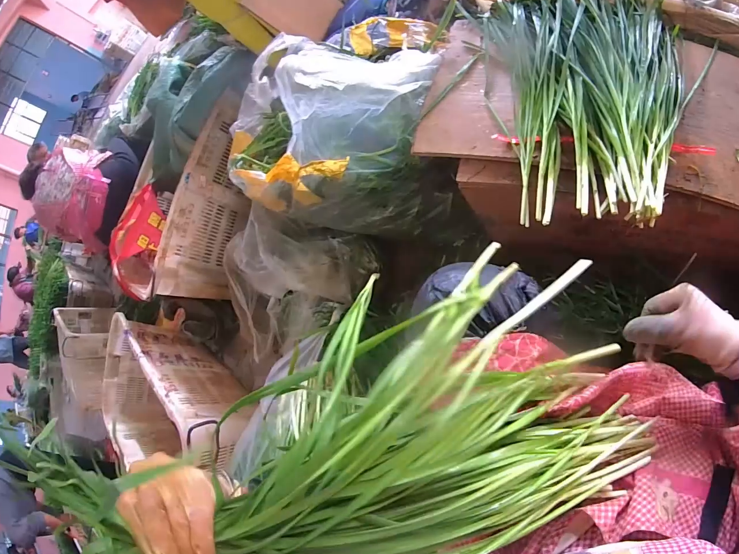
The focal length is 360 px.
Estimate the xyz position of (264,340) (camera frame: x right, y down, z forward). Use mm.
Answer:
(-287, 167, 926)

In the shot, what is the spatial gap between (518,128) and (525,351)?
319 mm

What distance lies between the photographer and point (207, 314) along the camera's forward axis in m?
1.162

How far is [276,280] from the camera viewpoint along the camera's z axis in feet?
2.435

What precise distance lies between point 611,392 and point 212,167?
1053mm

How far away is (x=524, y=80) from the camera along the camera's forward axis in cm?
43.5

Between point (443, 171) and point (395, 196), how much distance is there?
0.330 ft

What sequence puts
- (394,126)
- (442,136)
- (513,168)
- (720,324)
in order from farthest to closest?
1. (394,126)
2. (442,136)
3. (513,168)
4. (720,324)

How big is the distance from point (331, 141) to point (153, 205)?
2.314ft

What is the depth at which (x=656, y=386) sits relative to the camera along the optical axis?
33.1 centimetres

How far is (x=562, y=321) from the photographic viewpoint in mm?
595

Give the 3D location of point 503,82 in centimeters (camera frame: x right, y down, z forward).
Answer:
(19.8, -31.6, 47.9)

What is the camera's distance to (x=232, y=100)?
0.886m

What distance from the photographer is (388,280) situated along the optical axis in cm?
92.4

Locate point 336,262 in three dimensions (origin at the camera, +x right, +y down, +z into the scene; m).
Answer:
(-0.070, -0.030, 0.747)

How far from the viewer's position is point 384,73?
1.511 feet

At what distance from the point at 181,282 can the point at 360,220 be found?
582mm

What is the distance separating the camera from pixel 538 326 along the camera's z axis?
0.617 meters

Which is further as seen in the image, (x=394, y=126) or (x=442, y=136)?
(x=394, y=126)

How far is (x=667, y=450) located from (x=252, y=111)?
921 millimetres

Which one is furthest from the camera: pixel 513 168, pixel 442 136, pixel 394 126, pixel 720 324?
pixel 394 126

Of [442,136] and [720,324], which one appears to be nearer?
[720,324]
